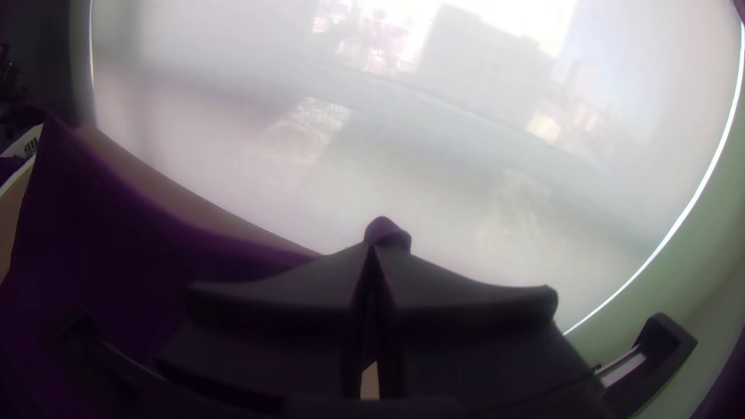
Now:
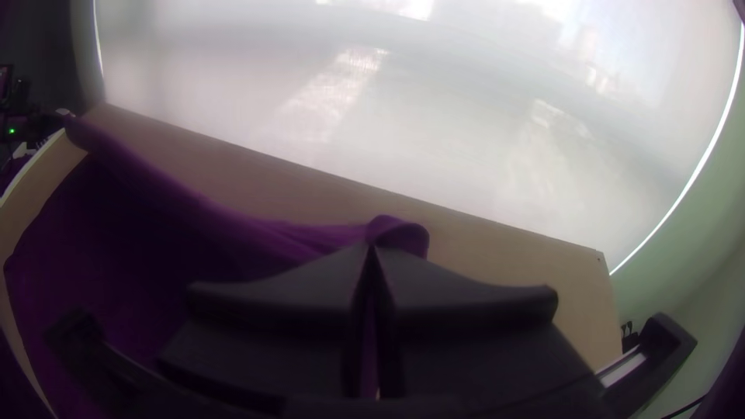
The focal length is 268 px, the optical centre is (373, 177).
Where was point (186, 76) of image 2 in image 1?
[168, 116]
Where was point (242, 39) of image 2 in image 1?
[218, 92]
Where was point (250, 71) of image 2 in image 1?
[224, 125]
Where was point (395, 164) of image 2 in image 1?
[356, 228]
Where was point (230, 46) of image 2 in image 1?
[208, 97]
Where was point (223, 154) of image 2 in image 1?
[193, 211]
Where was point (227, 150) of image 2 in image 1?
[198, 206]
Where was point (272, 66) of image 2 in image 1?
[244, 124]
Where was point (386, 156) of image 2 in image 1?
[347, 220]
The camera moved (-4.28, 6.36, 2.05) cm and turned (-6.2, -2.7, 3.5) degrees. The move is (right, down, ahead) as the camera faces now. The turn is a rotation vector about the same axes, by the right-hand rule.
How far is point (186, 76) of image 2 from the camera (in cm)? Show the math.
Match in image 1: (168, 116)
Lens distortion: too large to triangulate
Estimated depth ≈ 46.6 cm
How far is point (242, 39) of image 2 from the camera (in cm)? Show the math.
Match in image 1: (218, 92)
Lens distortion: too large to triangulate
Estimated depth ≈ 39.2 cm
